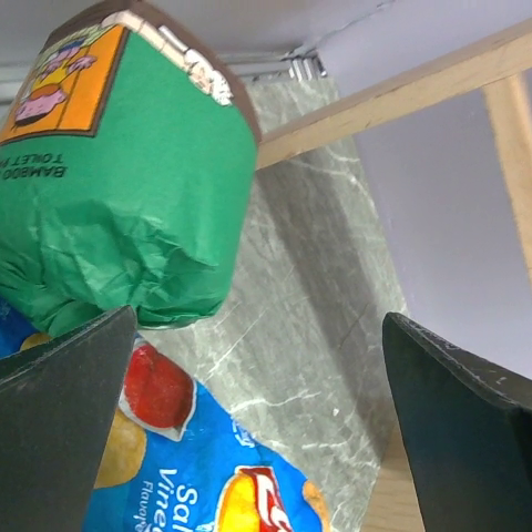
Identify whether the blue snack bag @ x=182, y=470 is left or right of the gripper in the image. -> left
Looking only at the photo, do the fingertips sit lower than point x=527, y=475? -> no
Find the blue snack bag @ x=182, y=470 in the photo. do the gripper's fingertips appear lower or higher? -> higher
